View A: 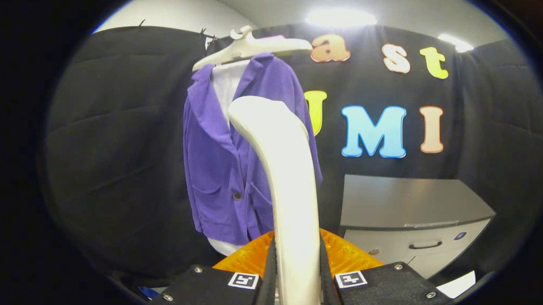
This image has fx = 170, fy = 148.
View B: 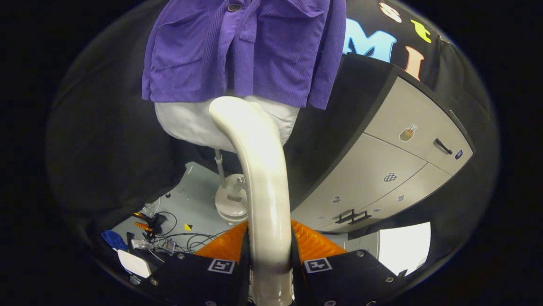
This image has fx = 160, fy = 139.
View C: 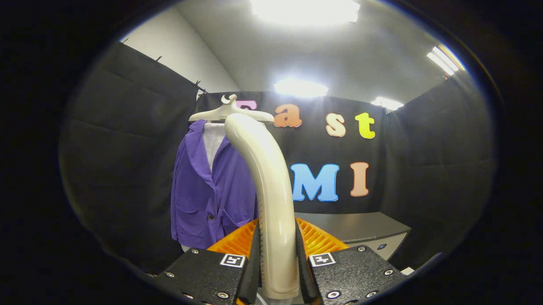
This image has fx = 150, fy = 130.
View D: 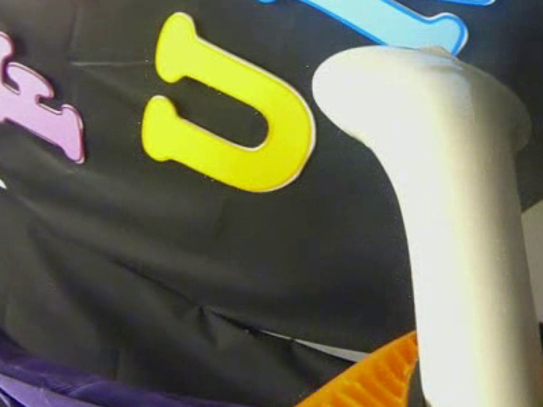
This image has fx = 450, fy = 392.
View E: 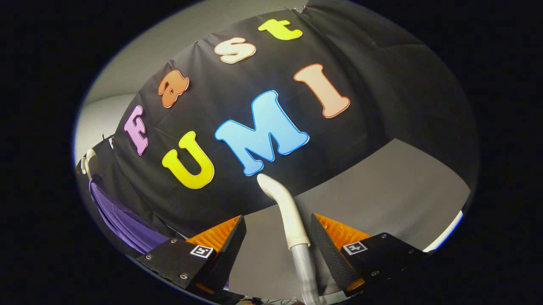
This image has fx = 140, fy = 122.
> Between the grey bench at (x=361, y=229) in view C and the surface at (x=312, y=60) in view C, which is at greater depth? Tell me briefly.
My answer is the surface at (x=312, y=60) in view C.
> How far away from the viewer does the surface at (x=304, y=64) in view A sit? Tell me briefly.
The depth is 87.0 cm.
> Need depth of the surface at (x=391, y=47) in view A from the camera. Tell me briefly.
Looks like 64.1 cm.
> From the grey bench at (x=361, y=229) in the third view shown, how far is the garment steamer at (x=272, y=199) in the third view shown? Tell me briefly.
Roughly 54.3 cm in a straight line.
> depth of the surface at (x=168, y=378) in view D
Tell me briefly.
Looks like 108.3 cm.
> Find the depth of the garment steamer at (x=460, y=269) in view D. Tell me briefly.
10.0 cm, roughly.
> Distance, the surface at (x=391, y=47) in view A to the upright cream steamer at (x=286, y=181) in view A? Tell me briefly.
roughly 111.8 cm
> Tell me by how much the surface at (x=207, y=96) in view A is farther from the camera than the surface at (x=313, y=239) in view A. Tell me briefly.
Estimated 32.5 cm.
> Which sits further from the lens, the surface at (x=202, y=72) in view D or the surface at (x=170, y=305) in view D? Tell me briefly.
The surface at (x=170, y=305) in view D is farther.
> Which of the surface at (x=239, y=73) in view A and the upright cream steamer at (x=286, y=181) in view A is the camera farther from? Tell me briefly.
Probably the surface at (x=239, y=73) in view A.
